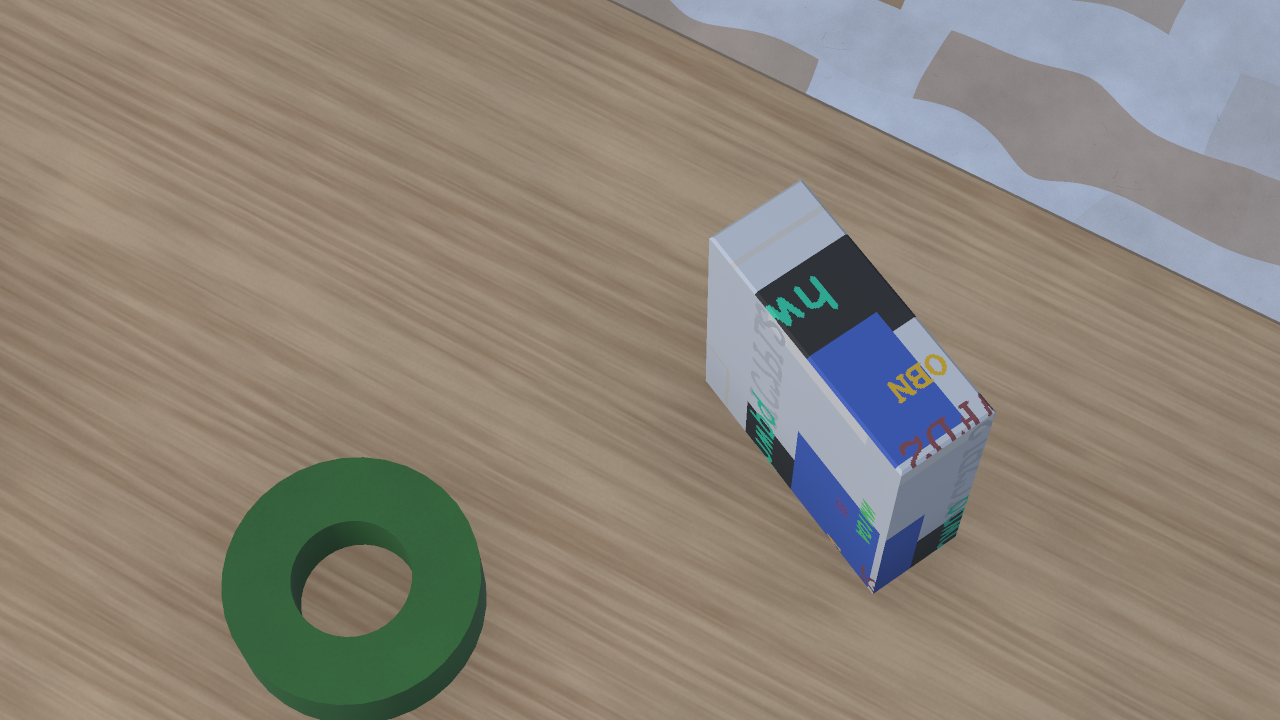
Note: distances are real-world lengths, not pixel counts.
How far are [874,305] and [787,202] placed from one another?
1.37 inches

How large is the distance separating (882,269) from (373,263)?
0.479 feet

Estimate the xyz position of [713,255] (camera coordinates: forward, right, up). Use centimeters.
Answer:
(57.2, 1.8, 2.6)

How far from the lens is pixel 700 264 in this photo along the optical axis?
0.663 metres

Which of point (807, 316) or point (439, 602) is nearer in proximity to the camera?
point (807, 316)

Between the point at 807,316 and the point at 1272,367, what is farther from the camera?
the point at 1272,367

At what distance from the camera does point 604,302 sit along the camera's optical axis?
65.9cm

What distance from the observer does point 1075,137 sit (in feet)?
4.485

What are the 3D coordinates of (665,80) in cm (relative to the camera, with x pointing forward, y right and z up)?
(68.8, 0.8, 8.3)

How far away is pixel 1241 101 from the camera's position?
1375 millimetres

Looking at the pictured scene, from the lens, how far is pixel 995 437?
64.0 centimetres

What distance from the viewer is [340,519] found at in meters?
0.613

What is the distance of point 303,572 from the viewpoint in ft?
2.036

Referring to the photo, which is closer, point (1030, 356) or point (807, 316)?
point (807, 316)

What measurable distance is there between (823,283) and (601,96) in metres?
0.150

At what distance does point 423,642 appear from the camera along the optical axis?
0.599m

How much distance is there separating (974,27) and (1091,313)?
0.771 metres
